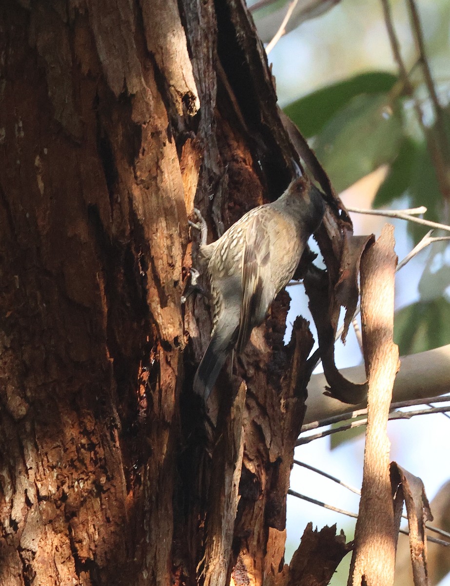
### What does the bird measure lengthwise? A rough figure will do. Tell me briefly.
Estimated 15 centimetres.

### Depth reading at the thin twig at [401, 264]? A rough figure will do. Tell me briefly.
About 61 centimetres from the camera.

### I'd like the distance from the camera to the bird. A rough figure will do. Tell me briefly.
Somewhere near 57 centimetres.

